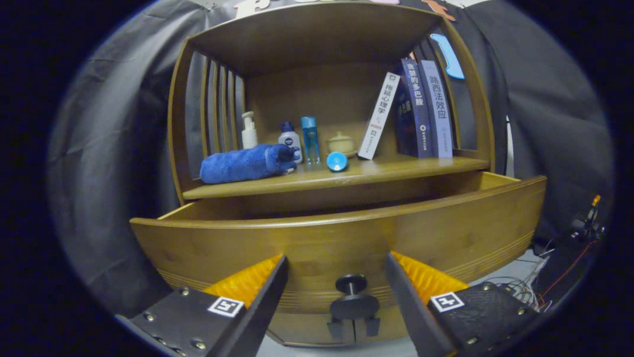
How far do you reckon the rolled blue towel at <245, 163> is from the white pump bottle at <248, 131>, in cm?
22.7cm
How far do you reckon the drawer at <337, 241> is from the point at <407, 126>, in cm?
39.6cm
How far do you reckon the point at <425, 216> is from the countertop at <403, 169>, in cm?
14.6cm
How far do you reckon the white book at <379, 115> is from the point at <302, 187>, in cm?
28.6cm
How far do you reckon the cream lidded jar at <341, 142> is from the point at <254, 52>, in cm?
38.9cm
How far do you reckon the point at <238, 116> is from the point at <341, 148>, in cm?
34.4cm
